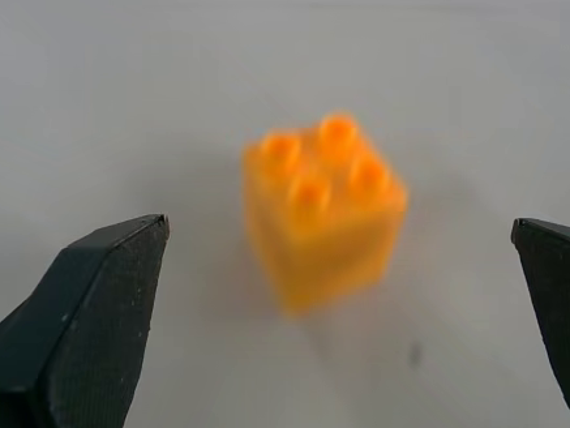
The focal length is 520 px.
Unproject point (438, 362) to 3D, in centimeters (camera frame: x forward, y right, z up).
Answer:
(12.6, 3.8, -3.6)

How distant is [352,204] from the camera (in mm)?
123

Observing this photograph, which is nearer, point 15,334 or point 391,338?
point 15,334

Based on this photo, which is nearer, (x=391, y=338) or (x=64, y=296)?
(x=64, y=296)

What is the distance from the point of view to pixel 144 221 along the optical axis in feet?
0.319

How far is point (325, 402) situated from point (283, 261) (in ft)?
0.115

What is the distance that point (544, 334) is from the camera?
3.49 inches

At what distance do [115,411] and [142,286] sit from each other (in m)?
0.021

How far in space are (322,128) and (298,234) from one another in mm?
32

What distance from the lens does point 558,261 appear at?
85 millimetres

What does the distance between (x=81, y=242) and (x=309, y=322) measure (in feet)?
0.238

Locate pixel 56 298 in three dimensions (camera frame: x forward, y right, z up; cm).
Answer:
(6.7, -2.9, -1.1)

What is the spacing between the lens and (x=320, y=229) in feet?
0.396

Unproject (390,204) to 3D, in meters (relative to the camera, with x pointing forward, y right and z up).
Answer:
(0.122, 0.025, 0.002)

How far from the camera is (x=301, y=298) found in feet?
0.454

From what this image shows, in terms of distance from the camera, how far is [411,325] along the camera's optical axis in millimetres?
135

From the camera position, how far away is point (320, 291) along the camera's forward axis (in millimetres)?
139

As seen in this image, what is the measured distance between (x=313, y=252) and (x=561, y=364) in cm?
5.9

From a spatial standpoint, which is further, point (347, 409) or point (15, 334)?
point (347, 409)

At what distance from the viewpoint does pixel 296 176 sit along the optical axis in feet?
0.422

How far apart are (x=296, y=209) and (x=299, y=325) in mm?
33
